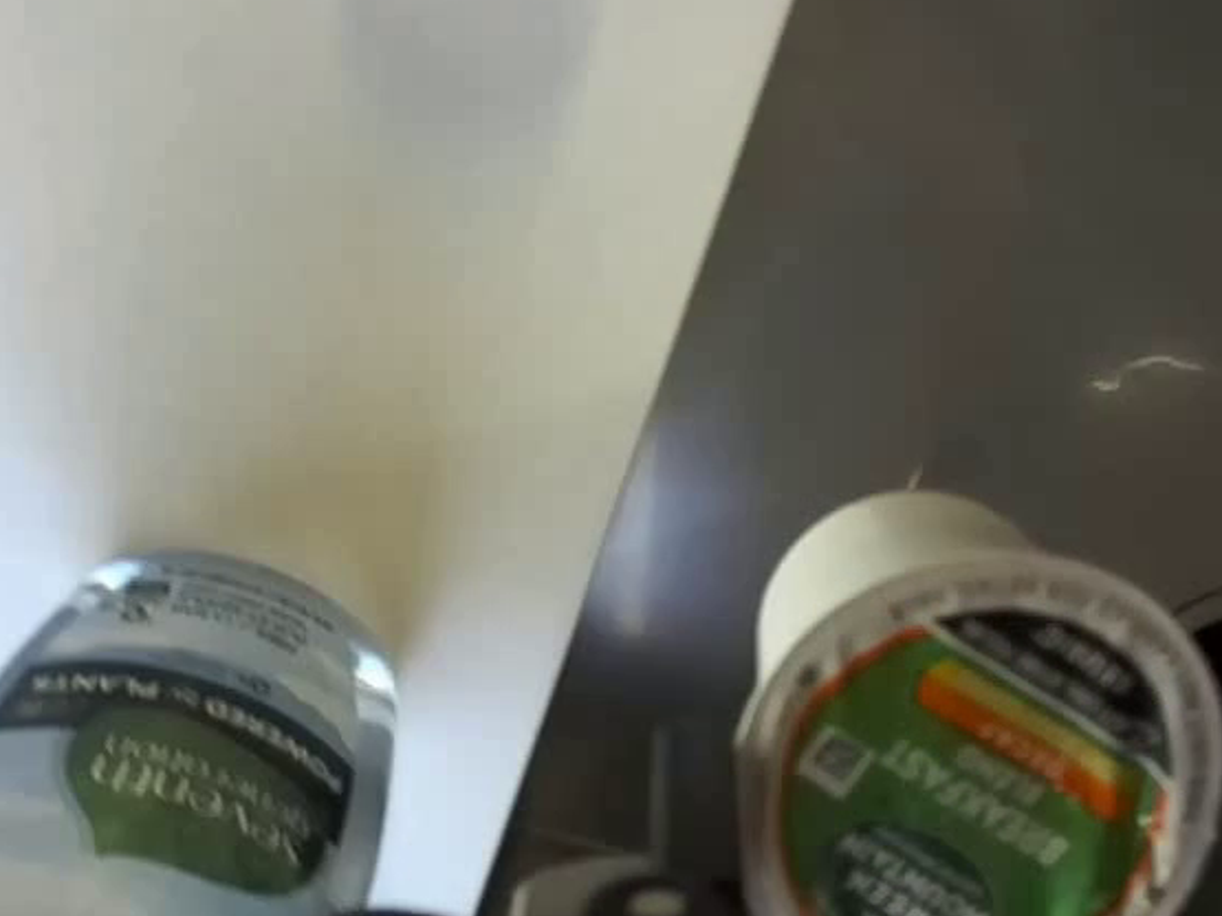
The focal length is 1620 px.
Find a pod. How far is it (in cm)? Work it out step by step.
Pixel: (954, 809)
Edges: (739, 721), (1220, 810)
Span in pixels = sqrt((1220 - 739)^2 + (810 - 721)^2) = 489 px
Actual span: about 4.9 cm
Depth = focal length * actual span / span in pixels = 1620 * 4.9 / 489 = 16.2 cm
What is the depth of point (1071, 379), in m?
0.535
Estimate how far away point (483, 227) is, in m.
0.339
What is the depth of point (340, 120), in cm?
32.8
